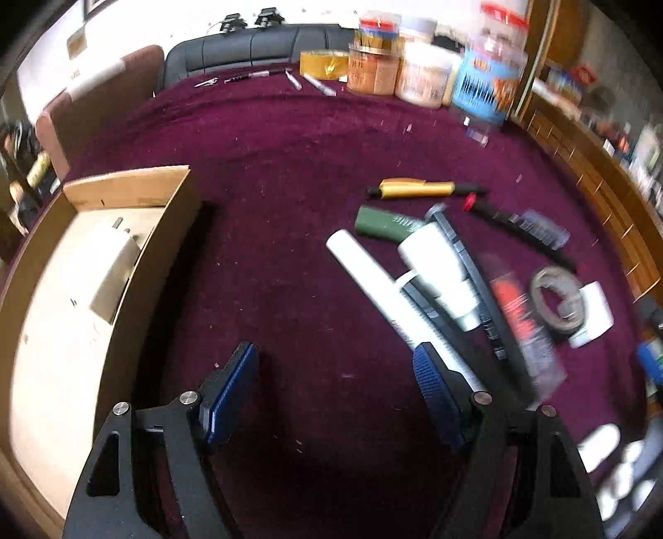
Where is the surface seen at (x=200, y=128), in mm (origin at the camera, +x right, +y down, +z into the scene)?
(-162, -185, 240)

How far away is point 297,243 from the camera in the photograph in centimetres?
15.6

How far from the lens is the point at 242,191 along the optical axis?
7.03 inches

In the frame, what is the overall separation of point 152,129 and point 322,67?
12.14 inches

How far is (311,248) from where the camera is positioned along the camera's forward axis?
154 mm

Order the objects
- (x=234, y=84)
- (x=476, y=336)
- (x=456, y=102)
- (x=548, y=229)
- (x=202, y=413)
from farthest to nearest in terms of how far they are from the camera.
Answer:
(x=234, y=84)
(x=456, y=102)
(x=548, y=229)
(x=476, y=336)
(x=202, y=413)

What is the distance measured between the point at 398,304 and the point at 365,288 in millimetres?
21

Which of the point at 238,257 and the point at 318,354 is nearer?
the point at 318,354

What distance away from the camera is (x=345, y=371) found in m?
0.12

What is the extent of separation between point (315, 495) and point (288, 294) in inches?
4.18

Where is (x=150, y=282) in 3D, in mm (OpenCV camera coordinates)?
(-99, 2, 113)

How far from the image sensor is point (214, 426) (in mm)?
61

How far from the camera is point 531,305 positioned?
5.08 inches

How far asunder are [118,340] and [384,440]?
0.441ft

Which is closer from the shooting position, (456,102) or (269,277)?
(269,277)

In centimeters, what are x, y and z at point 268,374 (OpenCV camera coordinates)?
(-3.1, 4.6, 11.5)

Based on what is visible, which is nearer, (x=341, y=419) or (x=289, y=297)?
(x=341, y=419)

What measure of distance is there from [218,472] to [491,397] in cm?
12.0

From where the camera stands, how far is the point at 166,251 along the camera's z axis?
12.7cm

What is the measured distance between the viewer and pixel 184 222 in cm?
14.4

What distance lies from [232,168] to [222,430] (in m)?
0.20

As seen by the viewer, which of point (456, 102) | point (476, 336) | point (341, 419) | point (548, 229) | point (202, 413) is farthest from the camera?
point (456, 102)

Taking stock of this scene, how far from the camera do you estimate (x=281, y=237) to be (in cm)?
15.7
